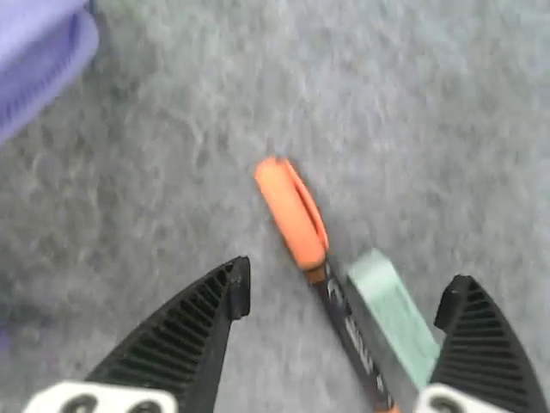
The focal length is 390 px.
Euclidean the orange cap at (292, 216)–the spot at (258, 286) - 34 mm
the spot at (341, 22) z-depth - 150 mm
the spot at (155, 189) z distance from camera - 146 mm
